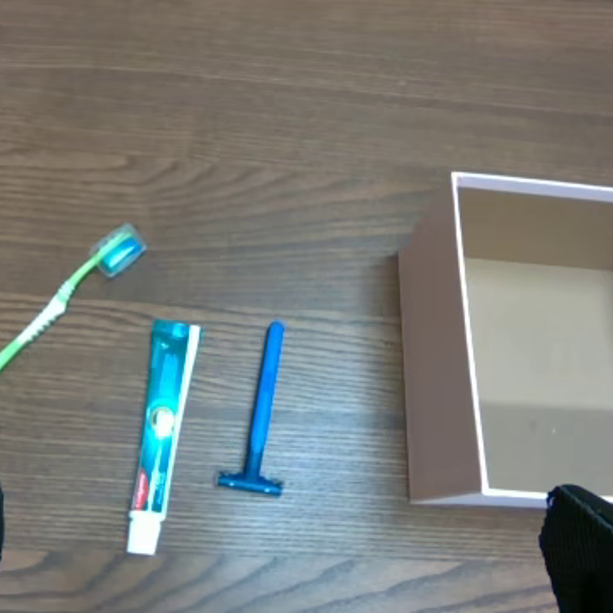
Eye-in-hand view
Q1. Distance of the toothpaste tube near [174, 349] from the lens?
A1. around 36.6 centimetres

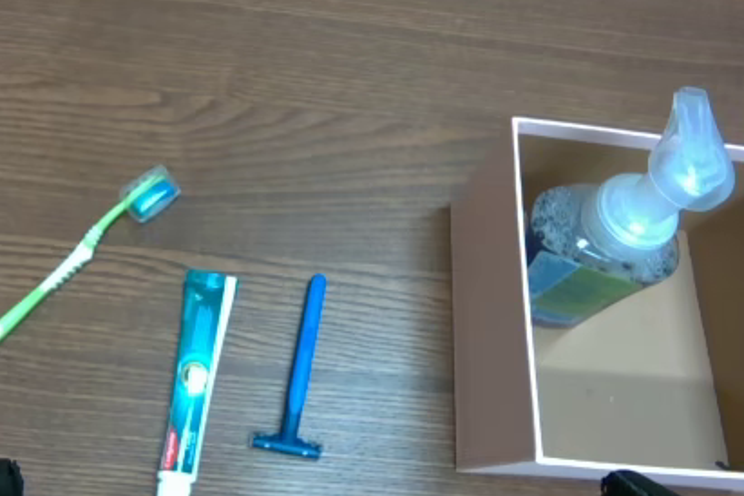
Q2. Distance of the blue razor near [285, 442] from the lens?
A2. around 33.9 centimetres

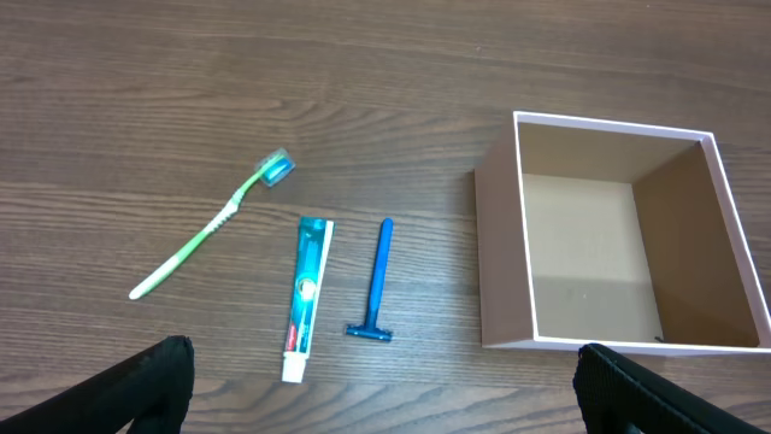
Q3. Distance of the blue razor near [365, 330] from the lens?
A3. around 34.1 centimetres

